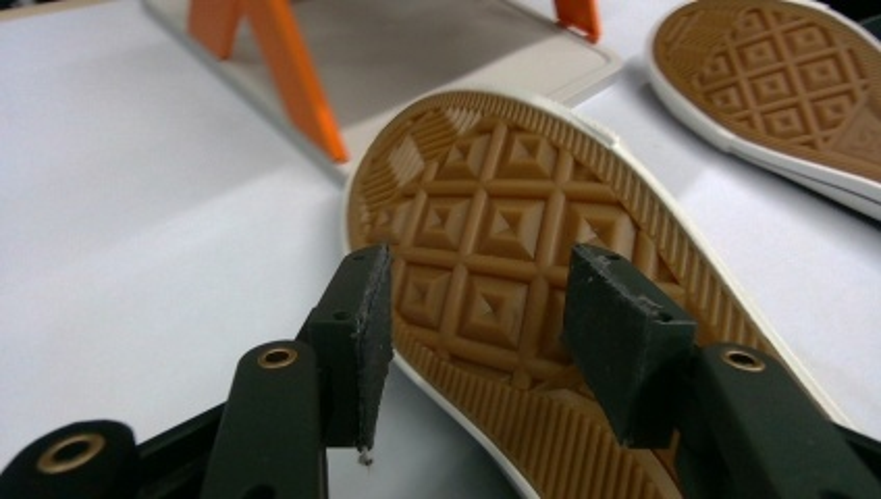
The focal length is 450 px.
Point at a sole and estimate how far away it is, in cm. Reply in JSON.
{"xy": [491, 181], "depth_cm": 15.3}
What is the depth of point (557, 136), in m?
0.149
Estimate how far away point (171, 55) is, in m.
0.271
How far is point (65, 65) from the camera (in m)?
0.250
